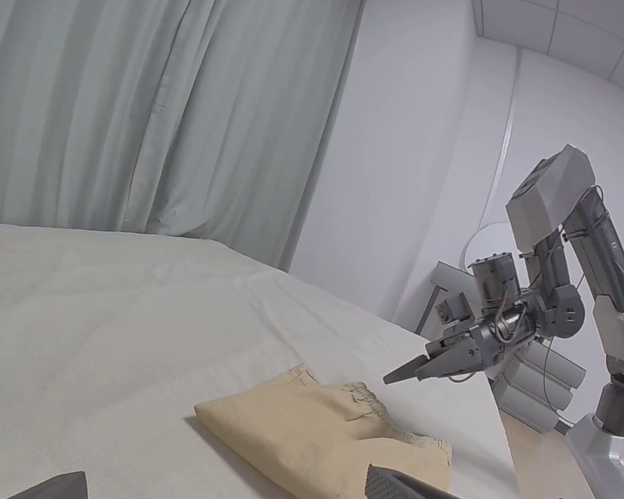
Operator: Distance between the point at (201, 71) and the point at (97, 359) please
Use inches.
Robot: 55.3 inches
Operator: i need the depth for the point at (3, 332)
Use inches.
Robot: 9.0 inches
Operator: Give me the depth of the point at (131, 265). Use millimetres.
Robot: 697 millimetres
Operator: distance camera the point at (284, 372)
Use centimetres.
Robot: 43.4 centimetres
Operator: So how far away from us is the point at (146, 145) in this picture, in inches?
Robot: 44.3 inches
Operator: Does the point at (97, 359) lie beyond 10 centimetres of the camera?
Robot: Yes
